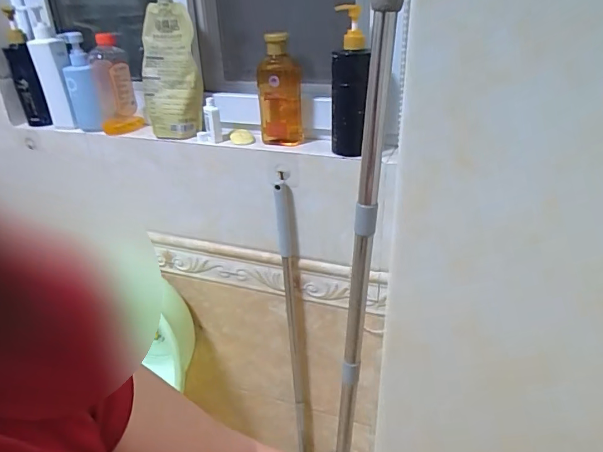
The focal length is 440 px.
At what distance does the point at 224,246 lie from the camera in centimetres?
83.7

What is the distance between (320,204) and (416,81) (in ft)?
1.080

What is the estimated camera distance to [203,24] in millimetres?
728

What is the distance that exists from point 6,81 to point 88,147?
0.174 m

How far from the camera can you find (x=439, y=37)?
1.356ft

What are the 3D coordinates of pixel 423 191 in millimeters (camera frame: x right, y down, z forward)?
(140, -39, 505)

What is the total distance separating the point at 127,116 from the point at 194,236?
0.812ft

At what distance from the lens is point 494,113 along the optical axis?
0.437 meters

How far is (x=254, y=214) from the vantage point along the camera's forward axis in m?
0.786

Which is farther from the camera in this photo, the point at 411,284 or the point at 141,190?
the point at 141,190

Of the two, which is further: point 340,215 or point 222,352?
point 222,352

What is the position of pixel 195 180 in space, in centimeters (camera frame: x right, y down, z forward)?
(-19.1, -8.2, 79.4)

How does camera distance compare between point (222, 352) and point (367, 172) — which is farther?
point (222, 352)

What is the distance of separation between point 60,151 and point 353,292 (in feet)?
2.005

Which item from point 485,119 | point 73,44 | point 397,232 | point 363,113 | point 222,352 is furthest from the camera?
point 222,352

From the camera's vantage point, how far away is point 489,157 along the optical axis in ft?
1.506

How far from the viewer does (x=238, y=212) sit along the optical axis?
2.613ft

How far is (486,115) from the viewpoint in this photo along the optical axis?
1.447 ft

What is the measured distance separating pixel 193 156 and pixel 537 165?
53.9 centimetres

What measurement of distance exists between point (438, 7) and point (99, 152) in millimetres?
654

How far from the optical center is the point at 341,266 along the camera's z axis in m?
0.784

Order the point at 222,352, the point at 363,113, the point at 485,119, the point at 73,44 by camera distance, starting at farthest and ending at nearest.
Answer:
the point at 222,352 → the point at 73,44 → the point at 363,113 → the point at 485,119

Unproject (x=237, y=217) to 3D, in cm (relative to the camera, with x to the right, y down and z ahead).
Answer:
(-11.7, -1.5, 80.4)
